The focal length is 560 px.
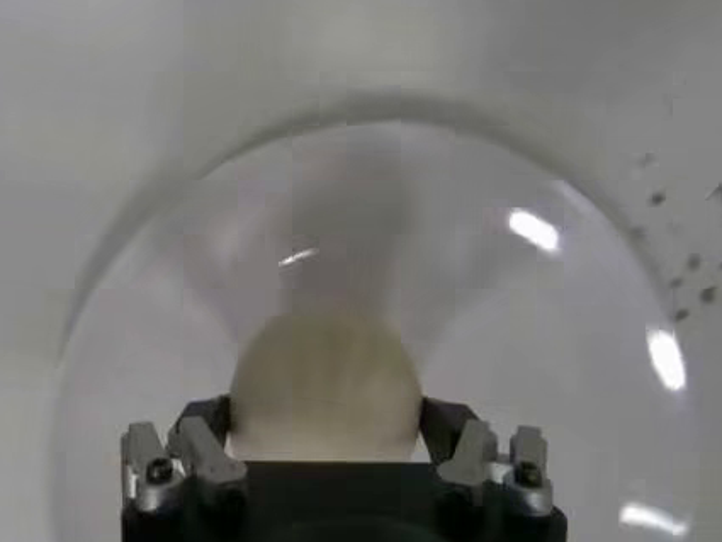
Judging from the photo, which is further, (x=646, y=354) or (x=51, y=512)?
(x=646, y=354)

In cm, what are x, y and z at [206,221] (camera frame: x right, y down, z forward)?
(-7.4, -2.3, 25.7)

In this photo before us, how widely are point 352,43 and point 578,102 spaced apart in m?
0.125

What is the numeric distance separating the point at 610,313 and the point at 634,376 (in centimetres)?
3.6

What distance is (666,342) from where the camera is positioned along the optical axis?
11.62 inches

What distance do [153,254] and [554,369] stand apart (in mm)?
212

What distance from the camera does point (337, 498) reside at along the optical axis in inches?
5.89

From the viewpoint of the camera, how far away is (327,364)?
9.20 inches

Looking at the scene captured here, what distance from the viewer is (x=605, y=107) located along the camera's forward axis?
12.35 inches

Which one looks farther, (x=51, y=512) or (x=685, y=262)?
(x=685, y=262)

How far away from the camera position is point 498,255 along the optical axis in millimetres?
292

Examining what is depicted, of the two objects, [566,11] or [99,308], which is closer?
[99,308]

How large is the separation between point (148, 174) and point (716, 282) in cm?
31.2

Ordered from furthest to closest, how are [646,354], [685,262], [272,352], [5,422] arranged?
[685,262] > [646,354] > [5,422] > [272,352]

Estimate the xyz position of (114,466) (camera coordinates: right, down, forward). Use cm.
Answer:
(-12.1, 9.6, 26.0)

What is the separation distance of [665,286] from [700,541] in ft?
0.479

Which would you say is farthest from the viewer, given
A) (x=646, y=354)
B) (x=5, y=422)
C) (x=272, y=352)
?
(x=646, y=354)

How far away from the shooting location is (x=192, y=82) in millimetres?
274

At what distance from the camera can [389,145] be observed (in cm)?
26.9

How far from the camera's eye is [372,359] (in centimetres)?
23.7

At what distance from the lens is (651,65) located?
0.317m

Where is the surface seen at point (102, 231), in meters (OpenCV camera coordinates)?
(-0.131, -0.020, 0.268)

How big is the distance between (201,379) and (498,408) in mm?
155
